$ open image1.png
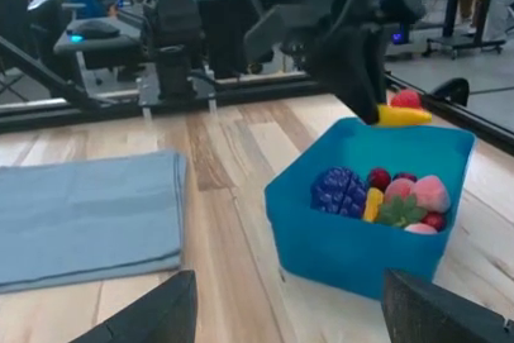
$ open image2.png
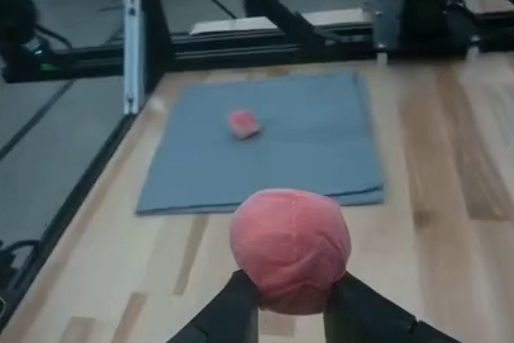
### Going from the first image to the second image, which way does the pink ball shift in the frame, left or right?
left

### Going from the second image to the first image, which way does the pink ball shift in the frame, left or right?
right

